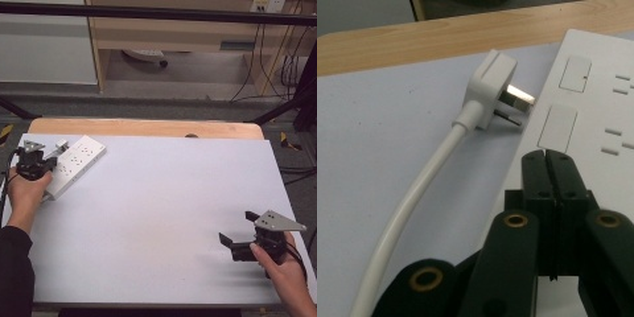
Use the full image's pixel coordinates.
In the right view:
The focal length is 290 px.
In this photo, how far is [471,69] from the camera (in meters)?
0.210

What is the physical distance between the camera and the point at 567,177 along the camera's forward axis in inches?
3.34

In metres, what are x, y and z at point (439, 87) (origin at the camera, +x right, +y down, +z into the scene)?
(-0.024, -0.048, 0.201)

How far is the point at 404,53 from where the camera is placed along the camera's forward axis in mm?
266

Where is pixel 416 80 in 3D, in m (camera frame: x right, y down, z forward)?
(-0.040, -0.055, 0.208)

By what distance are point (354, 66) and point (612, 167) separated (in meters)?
0.229

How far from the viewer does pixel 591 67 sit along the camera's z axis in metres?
0.164

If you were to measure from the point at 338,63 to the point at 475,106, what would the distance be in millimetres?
169

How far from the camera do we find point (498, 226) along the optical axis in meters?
0.069

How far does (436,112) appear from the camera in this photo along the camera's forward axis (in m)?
0.188

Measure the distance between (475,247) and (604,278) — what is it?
0.083 meters

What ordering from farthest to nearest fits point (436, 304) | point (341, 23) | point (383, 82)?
1. point (341, 23)
2. point (383, 82)
3. point (436, 304)

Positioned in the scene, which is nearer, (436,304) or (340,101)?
(436,304)

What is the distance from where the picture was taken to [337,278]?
13.5cm

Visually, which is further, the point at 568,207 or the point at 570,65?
the point at 570,65

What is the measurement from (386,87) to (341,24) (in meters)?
1.195

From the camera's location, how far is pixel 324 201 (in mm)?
158

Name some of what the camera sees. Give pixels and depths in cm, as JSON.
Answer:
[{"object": "strip", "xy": [623, 132], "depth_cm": 13.3}]
